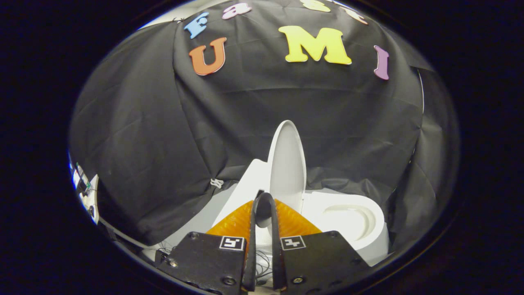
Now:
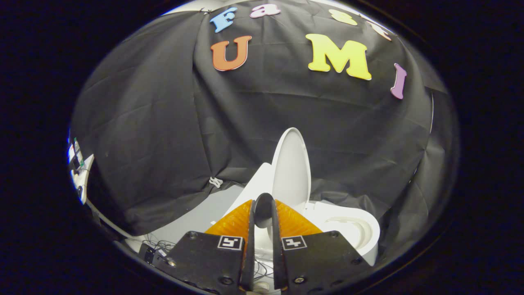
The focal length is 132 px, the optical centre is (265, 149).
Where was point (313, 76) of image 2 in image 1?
[292, 67]
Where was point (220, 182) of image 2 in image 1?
[221, 182]
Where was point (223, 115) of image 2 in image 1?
[213, 118]
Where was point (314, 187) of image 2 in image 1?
[312, 176]
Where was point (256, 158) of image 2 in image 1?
[251, 155]
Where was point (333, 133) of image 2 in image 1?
[322, 121]
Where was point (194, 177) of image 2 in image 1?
[195, 181]
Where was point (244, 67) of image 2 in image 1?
[224, 68]
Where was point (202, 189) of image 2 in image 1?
[205, 191]
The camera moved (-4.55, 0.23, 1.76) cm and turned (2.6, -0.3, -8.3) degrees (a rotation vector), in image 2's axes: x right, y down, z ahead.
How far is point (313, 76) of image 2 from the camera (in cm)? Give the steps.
In image 1: (292, 67)
Lens distortion: too large to triangulate
Estimated depth ~ 63.2 cm
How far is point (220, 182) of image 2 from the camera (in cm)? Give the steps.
In image 1: (221, 182)
Lens distortion: too large to triangulate
Estimated depth ~ 125.4 cm
